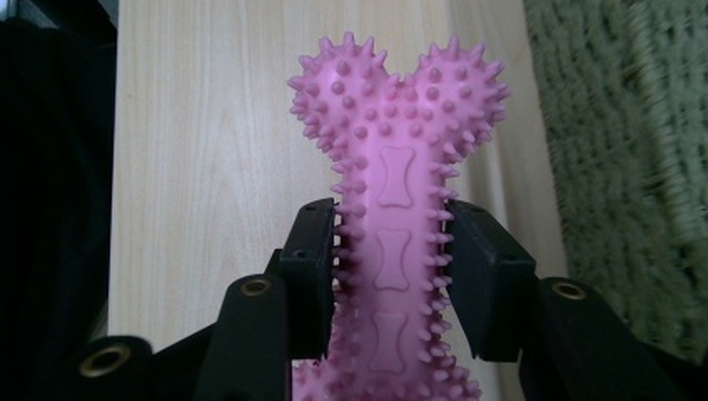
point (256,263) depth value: 7.8 in
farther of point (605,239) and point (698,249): Point (605,239)
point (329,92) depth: 3.2 in
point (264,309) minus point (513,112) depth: -5.4 in
